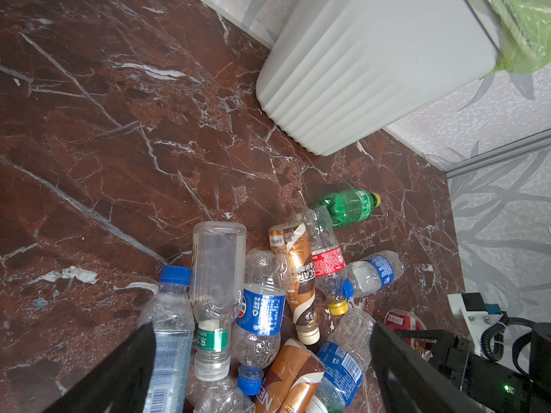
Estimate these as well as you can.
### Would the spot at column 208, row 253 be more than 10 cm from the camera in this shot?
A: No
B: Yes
B

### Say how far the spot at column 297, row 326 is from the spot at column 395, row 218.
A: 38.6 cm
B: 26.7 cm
A

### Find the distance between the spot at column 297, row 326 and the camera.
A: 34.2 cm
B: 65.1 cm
A

